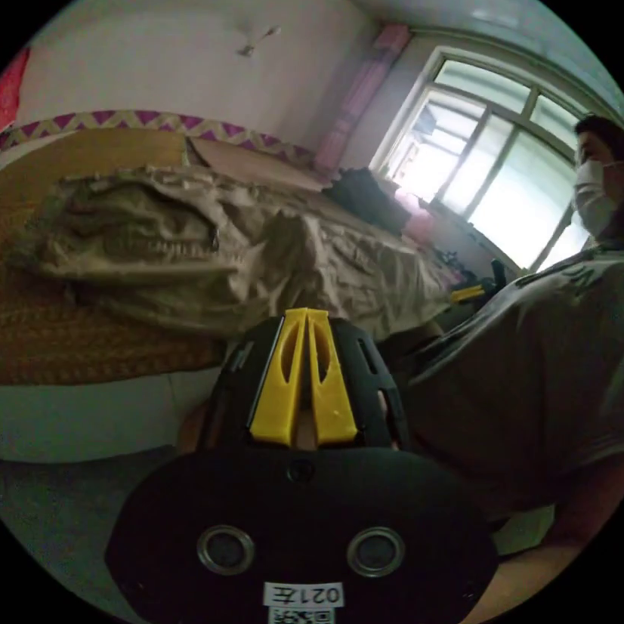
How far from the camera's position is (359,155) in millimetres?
1809

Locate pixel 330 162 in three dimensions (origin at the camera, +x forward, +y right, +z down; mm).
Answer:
(1948, 203, -1607)

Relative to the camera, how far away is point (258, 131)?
1.56m

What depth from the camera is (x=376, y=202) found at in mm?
895

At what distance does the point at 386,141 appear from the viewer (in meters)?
1.64

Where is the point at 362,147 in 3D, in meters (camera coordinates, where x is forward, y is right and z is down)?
(1.767, 0.531, -1.686)

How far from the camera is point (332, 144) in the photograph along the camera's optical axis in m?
1.83

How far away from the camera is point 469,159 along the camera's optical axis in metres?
1.28

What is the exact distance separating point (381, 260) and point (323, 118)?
7.963 feet

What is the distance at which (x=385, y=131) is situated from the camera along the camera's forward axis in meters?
1.58

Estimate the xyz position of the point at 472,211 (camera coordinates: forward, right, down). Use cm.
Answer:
(139.5, 138.0, -84.9)

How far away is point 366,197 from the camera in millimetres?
899

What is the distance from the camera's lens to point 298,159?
2.00 metres

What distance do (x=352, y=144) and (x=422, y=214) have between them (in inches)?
50.90
